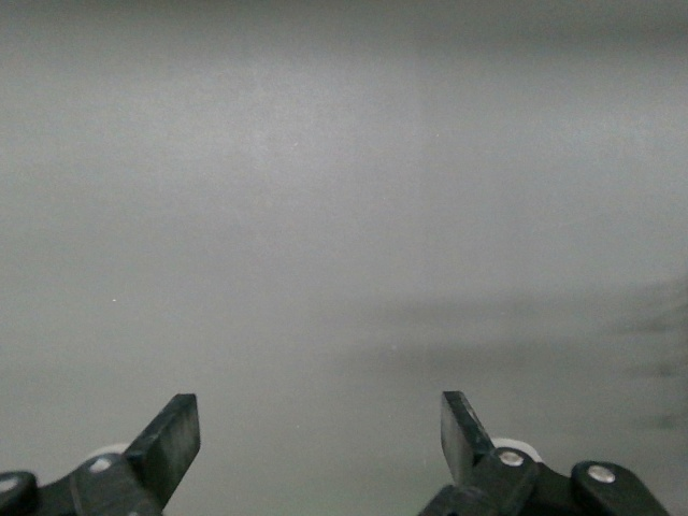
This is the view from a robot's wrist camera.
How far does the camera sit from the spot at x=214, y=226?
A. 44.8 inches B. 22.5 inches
B.
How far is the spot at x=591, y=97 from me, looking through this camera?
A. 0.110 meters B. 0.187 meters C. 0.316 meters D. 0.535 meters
D.
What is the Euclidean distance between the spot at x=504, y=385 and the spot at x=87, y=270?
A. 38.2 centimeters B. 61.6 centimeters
B.
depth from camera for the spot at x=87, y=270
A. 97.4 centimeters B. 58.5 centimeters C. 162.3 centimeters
B.
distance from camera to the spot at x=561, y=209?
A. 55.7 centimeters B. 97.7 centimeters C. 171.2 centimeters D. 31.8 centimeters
A.
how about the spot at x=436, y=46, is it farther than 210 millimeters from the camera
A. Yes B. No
A.
